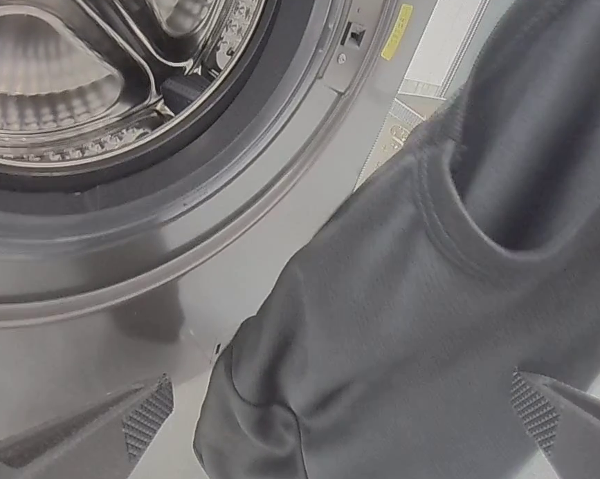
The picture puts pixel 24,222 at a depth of 19.9 cm.
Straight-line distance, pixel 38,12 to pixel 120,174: 25.9 cm.
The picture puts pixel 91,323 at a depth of 28.4 cm.
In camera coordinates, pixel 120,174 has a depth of 28.2 cm.
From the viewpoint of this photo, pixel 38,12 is 31.6 cm away.
